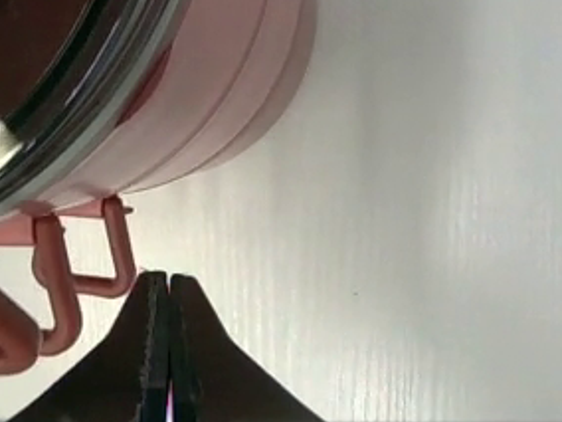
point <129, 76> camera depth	0.119 meters.
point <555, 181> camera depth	0.348 meters.
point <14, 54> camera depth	0.119 meters.
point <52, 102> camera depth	0.115 meters.
